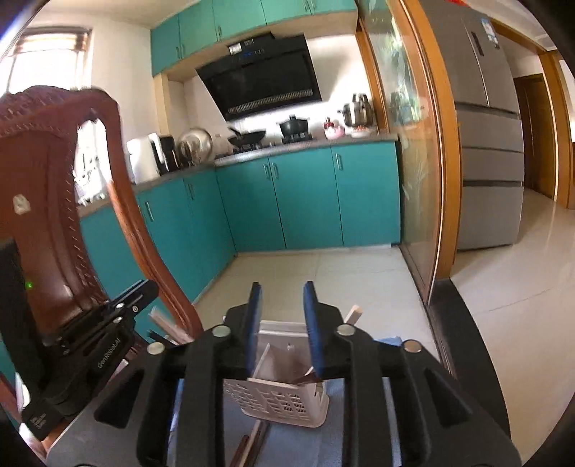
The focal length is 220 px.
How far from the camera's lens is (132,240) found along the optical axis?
0.28 m

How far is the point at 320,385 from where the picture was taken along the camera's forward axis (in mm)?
222

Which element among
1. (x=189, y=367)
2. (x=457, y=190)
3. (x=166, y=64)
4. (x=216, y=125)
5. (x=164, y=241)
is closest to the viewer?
(x=189, y=367)

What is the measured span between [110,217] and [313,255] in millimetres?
1239

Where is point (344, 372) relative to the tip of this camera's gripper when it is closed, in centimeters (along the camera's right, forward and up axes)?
(1.8, -7.0, -0.8)

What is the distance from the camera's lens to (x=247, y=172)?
4.619ft

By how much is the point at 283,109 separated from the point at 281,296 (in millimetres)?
1421

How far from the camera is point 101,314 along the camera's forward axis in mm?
131

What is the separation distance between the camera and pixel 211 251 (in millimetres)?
1358

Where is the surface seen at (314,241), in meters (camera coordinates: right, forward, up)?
(0.207, 1.502, -0.052)

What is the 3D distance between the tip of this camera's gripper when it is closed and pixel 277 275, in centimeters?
124.9

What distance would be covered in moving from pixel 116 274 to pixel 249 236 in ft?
3.32

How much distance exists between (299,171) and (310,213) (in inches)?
11.23

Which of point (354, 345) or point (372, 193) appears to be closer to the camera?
point (354, 345)

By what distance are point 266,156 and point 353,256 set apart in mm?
855

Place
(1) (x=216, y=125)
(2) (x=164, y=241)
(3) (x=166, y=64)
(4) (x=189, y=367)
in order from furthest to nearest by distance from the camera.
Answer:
(1) (x=216, y=125) → (3) (x=166, y=64) → (2) (x=164, y=241) → (4) (x=189, y=367)

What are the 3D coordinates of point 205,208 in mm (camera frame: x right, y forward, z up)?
(-494, 1317, 154)

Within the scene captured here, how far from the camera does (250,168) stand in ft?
4.57

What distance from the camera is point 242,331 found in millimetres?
73

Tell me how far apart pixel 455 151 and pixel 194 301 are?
152.6cm

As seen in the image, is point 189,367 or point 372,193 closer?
point 189,367

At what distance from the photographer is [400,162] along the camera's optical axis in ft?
3.83

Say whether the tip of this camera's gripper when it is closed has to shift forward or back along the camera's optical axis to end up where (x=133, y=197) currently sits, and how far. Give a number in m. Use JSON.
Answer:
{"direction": "forward", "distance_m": 0.151}

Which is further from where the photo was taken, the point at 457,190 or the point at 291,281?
the point at 291,281

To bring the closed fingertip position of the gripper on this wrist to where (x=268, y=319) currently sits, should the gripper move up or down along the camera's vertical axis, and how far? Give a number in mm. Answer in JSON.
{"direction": "down", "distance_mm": 380}

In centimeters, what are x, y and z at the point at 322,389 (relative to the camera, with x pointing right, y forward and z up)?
(4.8, 22.5, -19.6)

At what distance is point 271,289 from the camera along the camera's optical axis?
1.24 metres
